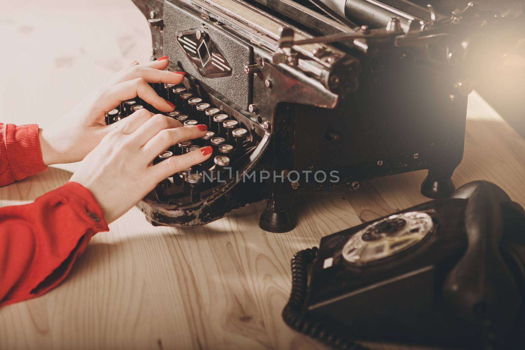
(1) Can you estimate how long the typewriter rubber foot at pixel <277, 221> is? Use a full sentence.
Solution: The longest visible dimension of the typewriter rubber foot at pixel <277, 221> is 45 millimetres.
